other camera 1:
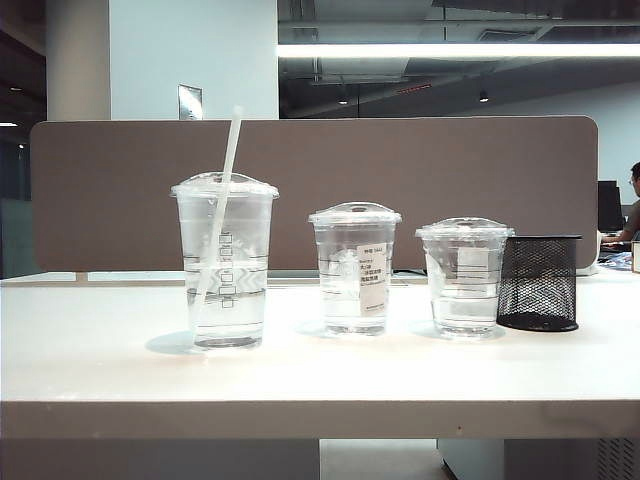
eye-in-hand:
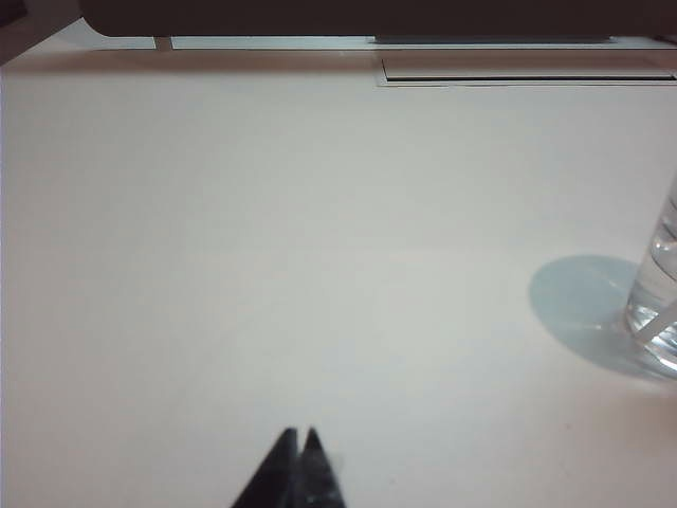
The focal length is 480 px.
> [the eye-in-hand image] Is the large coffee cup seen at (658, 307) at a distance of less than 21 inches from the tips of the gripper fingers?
yes
